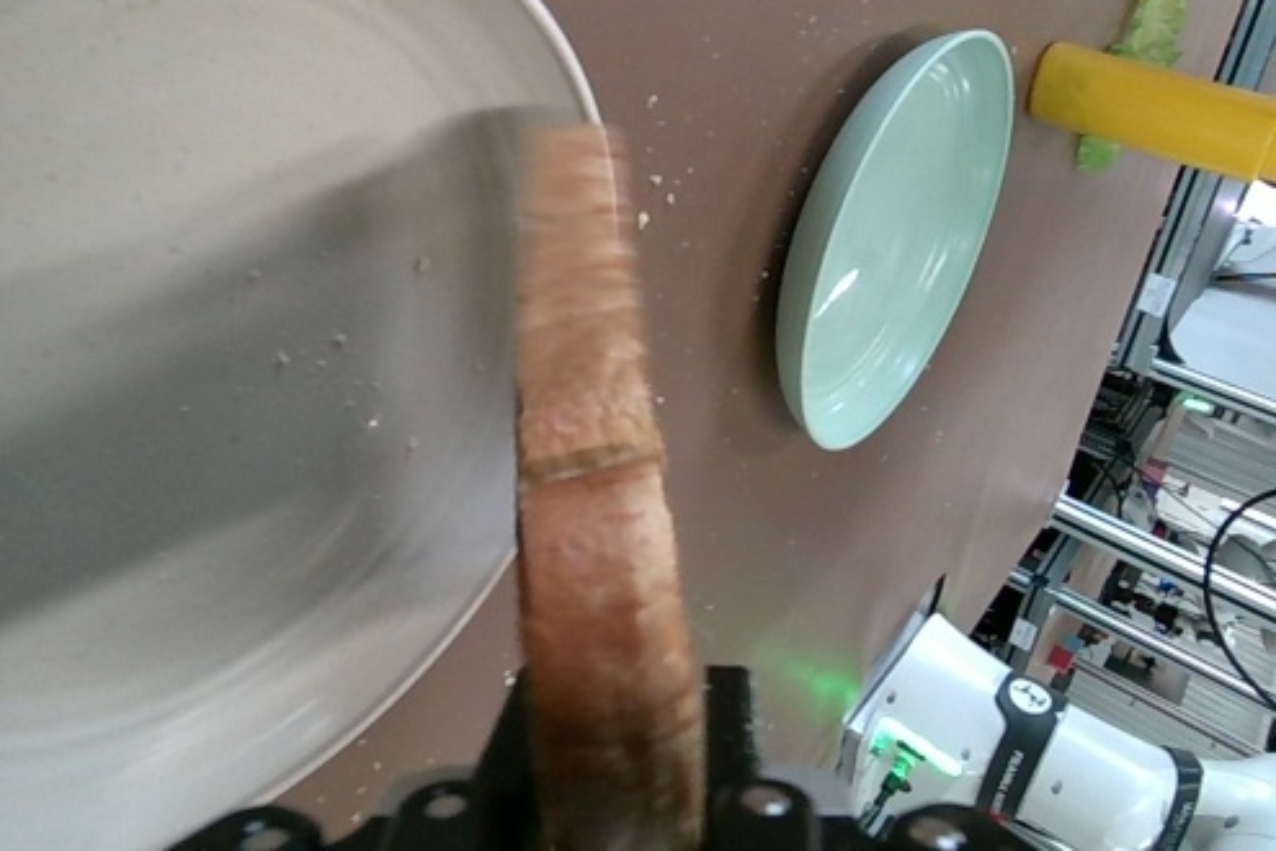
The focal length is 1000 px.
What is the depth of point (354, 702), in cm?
25.5
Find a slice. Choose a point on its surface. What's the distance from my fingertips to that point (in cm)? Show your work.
Where the fingertips would meet: pixel (634, 724), depth ≈ 16.4 cm
Slice: pixel (596, 568), depth ≈ 12.5 cm
Ahead = object depth - fingertip depth = 12.5 - 16.4 = -3.9 cm
Right of the fingertips ≈ -0.2 cm
Down from the fingertips ≈ -3.4 cm
Total distance = √(ahead² + right² + down²) = √((-3.9)² + (-0.2)² + (-3.4)²) = 5.2 cm
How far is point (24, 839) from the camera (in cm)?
19.3
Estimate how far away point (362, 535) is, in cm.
25.6
